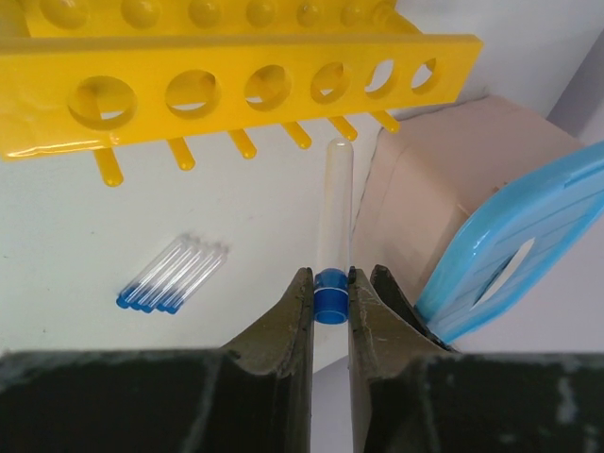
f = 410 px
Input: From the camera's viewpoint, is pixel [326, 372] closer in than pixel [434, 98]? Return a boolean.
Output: false
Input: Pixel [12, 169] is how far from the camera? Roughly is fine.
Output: Roughly 0.25 m.
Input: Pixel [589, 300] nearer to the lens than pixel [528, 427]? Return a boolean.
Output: false
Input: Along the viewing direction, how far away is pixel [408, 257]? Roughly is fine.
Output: I'd say 0.40 m.
